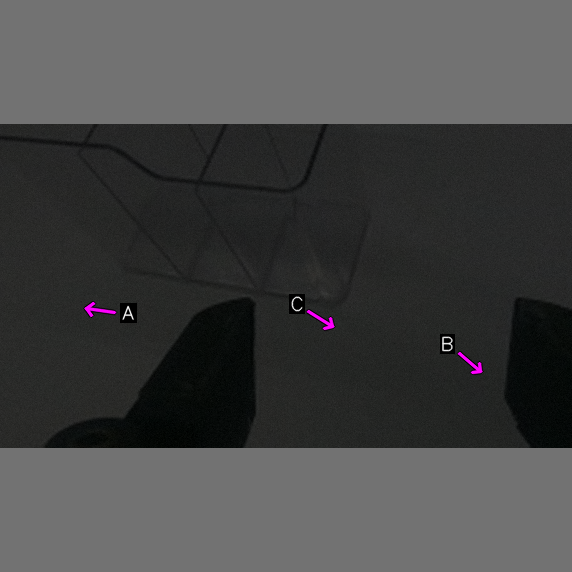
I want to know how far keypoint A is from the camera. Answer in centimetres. 29.8 cm.
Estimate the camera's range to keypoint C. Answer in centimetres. 25.2 cm.
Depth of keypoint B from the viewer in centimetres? 22.3 cm.
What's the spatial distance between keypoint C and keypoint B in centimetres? 6.9 cm.
